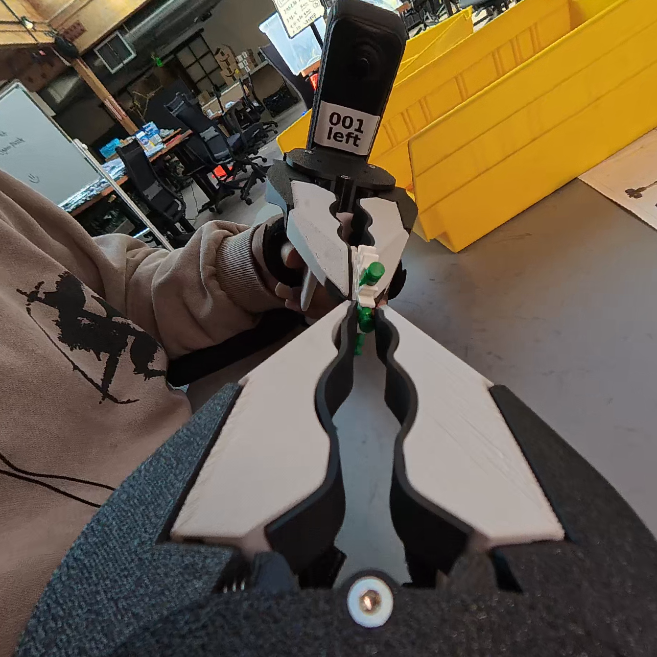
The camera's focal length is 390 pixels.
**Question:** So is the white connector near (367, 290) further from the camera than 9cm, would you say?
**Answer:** yes

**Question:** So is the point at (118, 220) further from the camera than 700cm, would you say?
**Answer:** no

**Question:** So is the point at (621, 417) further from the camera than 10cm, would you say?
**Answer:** yes

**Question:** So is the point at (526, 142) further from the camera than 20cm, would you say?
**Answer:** yes

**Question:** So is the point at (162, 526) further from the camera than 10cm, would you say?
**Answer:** no

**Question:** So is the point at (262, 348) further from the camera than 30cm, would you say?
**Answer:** yes

